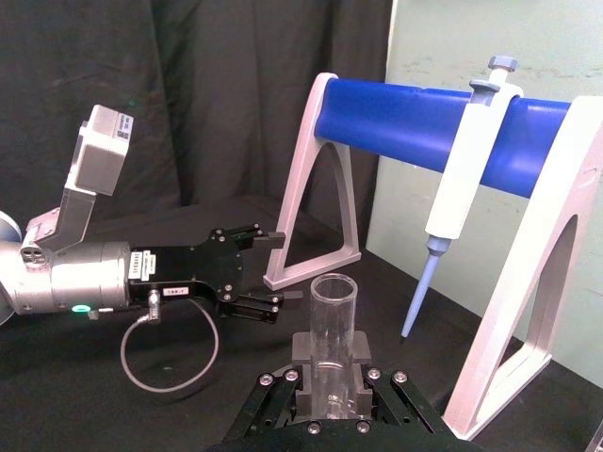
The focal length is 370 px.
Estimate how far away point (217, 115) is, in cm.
74.6
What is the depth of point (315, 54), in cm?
77.7
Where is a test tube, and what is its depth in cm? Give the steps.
Location: (334, 289)
Edge pixels: (311, 345), (351, 346)
Apparent span = sqrt((351 - 311)^2 + (346 - 345)^2) = 40 px
Real span ≈ 1.5 cm
Depth = focal length * real span / apparent span = 370 * 1.5 / 40 = 13.9 cm
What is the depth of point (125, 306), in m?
0.32
